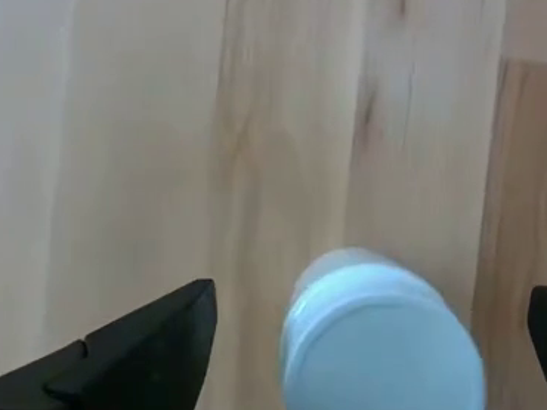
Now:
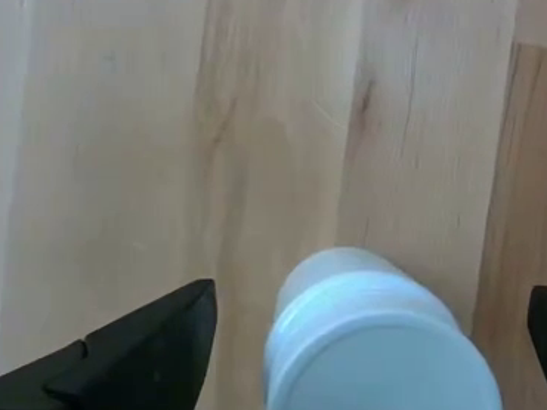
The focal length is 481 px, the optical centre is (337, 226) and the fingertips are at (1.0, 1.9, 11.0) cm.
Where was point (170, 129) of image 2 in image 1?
[193, 141]
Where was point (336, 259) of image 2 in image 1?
[343, 257]
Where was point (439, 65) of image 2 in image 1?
[434, 79]
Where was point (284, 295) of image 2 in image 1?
[297, 289]
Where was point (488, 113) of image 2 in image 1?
[480, 122]
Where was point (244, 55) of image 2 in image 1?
[258, 73]
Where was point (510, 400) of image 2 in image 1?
[499, 382]
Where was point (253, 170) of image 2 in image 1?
[267, 178]
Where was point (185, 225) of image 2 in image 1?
[207, 227]
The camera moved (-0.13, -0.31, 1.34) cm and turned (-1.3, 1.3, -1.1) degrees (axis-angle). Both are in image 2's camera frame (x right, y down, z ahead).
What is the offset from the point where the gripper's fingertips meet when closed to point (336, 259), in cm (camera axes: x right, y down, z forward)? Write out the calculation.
In image 1: (343, 257)
Lens distortion: small
Without the rotation = (343, 257) rotated by (1.3, -1.3, 1.1) degrees = (332, 246)
Shift in y = 246 − 259 = -13 px
Pixels from centre = 246 − 226 = 20 px
Depth = (focal length × move down − pixels from centre × move ahead) ÷ shift = (481 × (-0.31) − 20 × 1.34) ÷ (-13) = (-149.11 − 26.8) ÷ (-13) = -175.91 ÷ (-13) = 13.5 cm
Right of the camera = (x − centre x) × depth ÷ focal length = (336 − 337) × 13.5 ÷ 481 = 0.0 cm
Down from the camera = (y − centre y) × depth ÷ focal length = (259 − 226) × 13.5 ÷ 481 = 0.9 cm
From the fingertips = (right, down, depth) − fingertips = (0.0, 0.9, 13.5) − (1.0, 1.9, 11.0) = (-1.0, -1.0, 2.5) cm
Between the fingers? no
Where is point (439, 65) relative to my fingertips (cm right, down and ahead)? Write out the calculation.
In image 1: (434, 79)
Lens distortion: small
Without the rotation = (434, 79) rotated by (1.3, -1.3, 1.1) degrees = (426, 69)
Shift in x = 426 − 439 = -13 px
Pixels from centre = 426 − 337 = 89 px
Depth = (focal length × move right − pixels from centre × move ahead) ÷ shift = (481 × (-0.13) − 89 × 1.34) ÷ (-13) = (-62.53 − 119.26) ÷ (-13) = -181.79 ÷ (-13) = 14.0 cm
Right of the camera = (x − centre x) × depth ÷ focal length = (439 − 337) × 14.0 ÷ 481 = 3.0 cm
Down from the camera = (y − centre y) × depth ÷ focal length = (65 − 226) × 14.0 ÷ 481 = -4.7 cm
From the fingertips = (right, down, depth) − fingertips = (3.0, -4.7, 14.0) − (1.0, 1.9, 11.0) = (2.0, -6.6, 3.0) cm
Between the fingers? no
